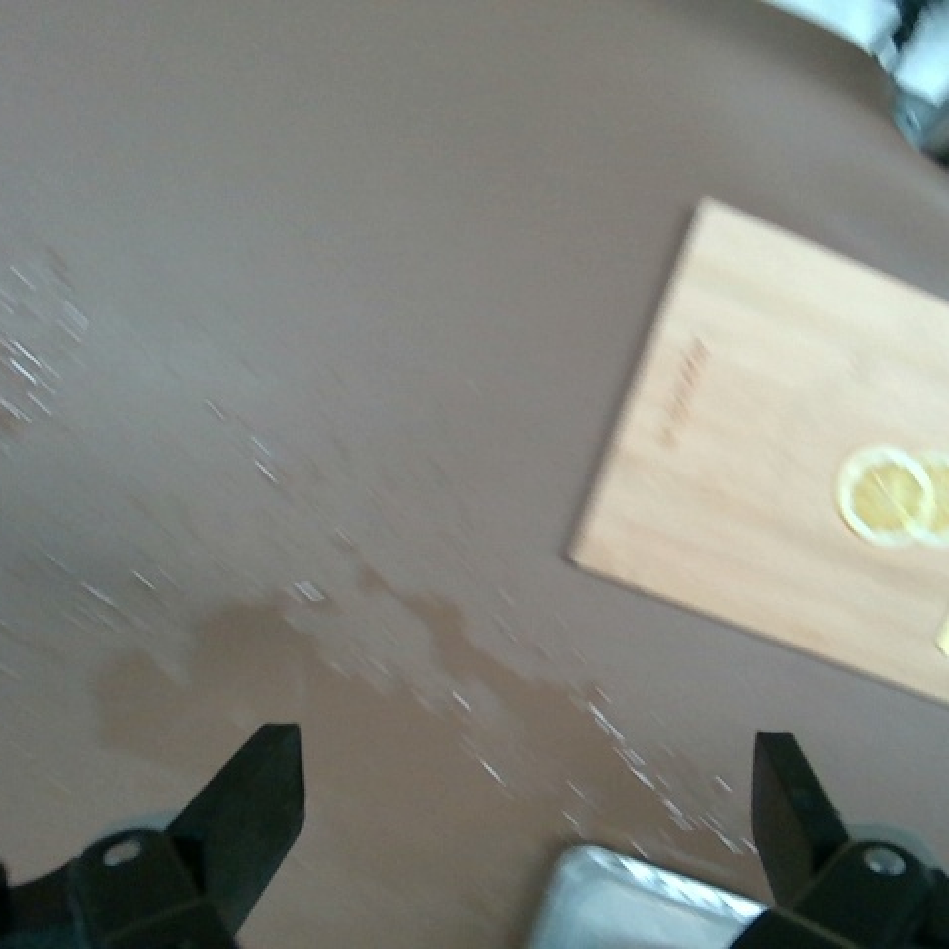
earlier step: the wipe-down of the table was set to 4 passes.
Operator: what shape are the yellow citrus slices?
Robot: they're round, though the edge of the photo cuts one off.
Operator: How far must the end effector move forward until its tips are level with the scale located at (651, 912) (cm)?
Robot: about 23.1 cm
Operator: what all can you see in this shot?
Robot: there's a board with yellow citrus slices on it, a shiny metallic tray-like item, a wet brownish surface, two black gripper fingers and part of something shiny in the top right corner.
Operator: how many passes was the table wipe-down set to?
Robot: it was set to 4 passes.
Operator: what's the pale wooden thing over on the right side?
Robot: it looks like a wooden cutting board.
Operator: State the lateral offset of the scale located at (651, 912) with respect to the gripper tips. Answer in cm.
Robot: right 5.0 cm
